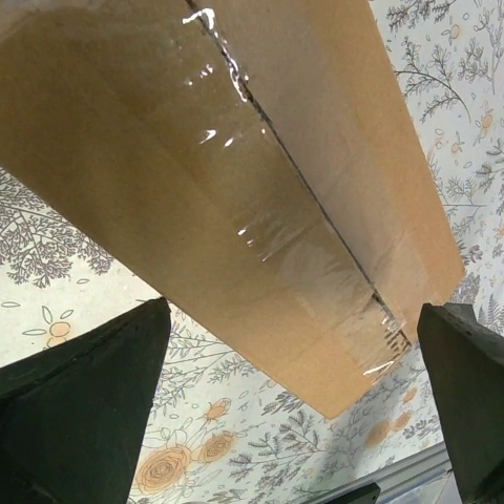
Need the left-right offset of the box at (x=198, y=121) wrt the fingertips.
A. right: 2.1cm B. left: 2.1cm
B
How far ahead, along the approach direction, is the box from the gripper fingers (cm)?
0.7cm
